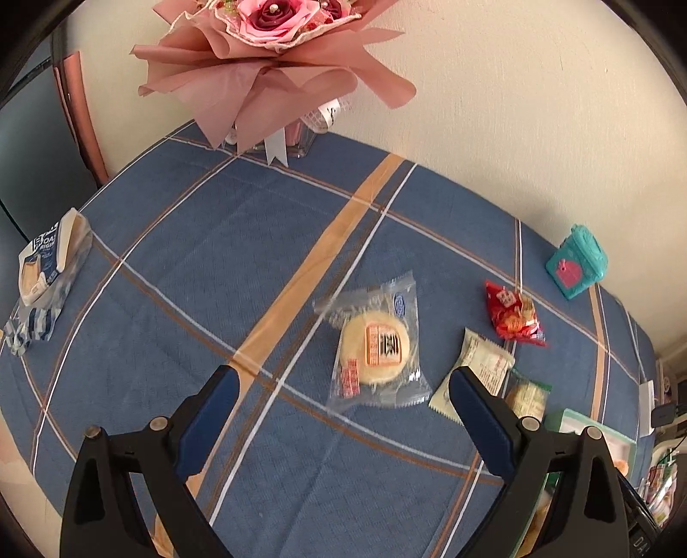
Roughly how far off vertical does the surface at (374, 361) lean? ~61°
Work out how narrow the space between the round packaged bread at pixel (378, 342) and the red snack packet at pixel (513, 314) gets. ~99 mm
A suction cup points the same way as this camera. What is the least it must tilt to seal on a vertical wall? ~58°
